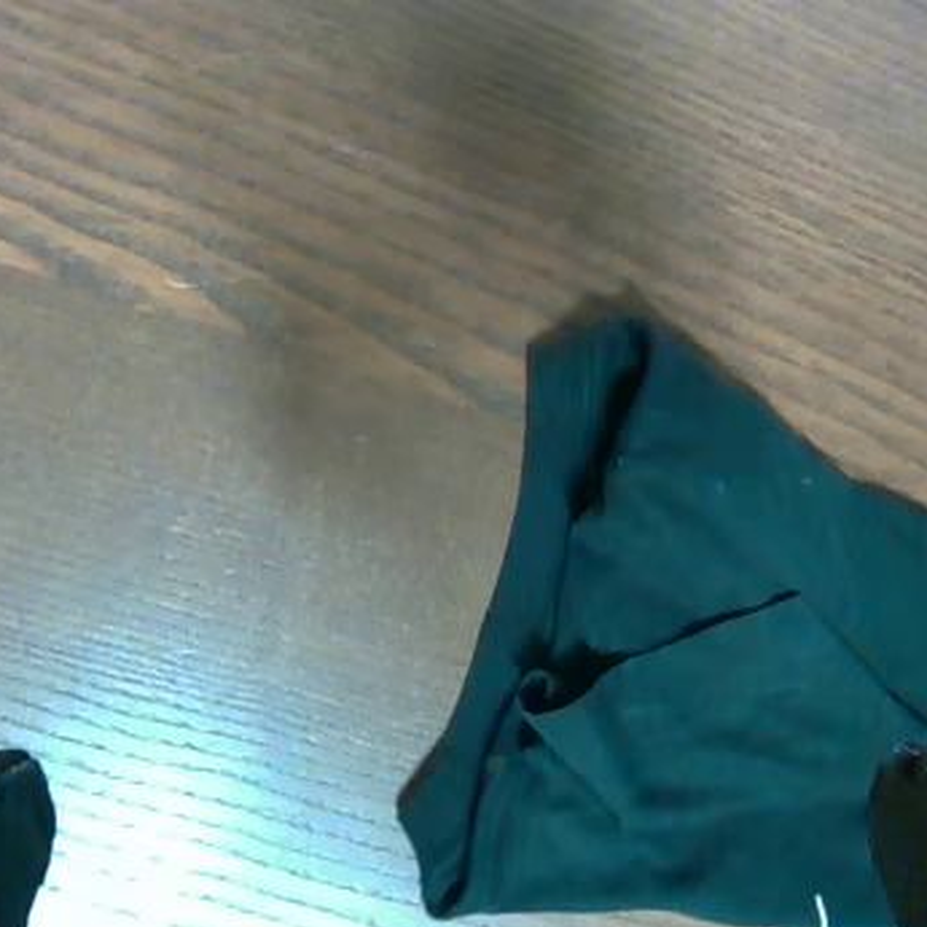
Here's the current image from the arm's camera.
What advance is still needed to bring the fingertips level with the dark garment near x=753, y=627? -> 0.178 m
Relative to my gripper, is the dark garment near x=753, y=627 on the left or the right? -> Right
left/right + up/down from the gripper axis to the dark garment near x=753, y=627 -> 0.100 m to the right, then 0.104 m down
